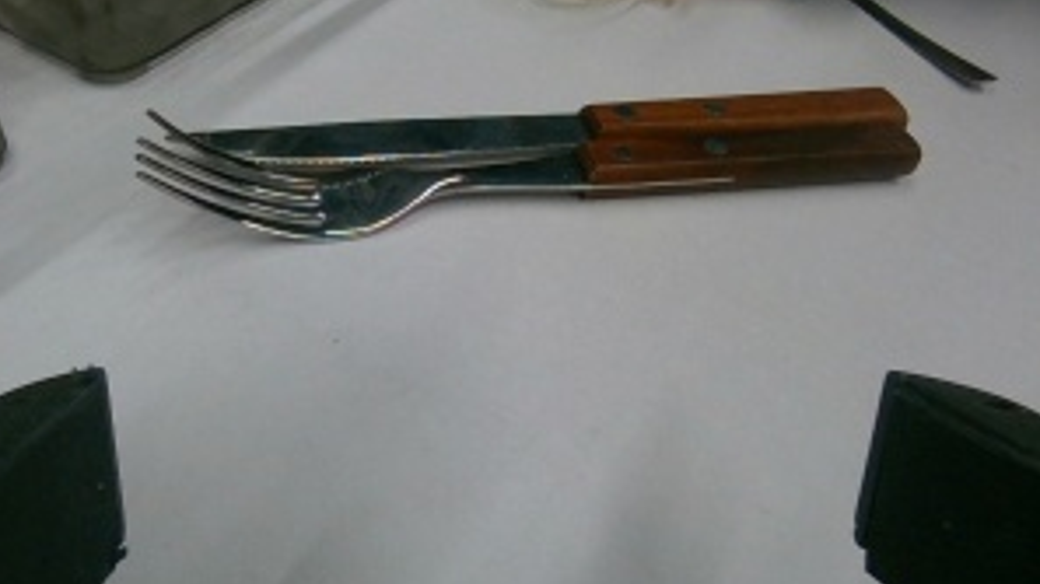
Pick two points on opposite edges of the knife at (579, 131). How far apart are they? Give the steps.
True size: about 18.0 cm
Endpoints: (241, 156), (901, 108)
Apparent size = sqrt((901 - 241)^2 + (156 - 108)^2) = 662 px
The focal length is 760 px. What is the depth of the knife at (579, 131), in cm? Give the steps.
Depth = focal length * true size / apparent size = 760 * 18.0 / 662 = 20.7 cm
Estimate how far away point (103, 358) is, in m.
0.15
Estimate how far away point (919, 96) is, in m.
0.24
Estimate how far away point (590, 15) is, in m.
0.25
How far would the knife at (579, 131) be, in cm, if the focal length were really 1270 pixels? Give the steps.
Depth = focal length * true size / apparent size = 1270 * 18.0 / 662 = 34.5 cm
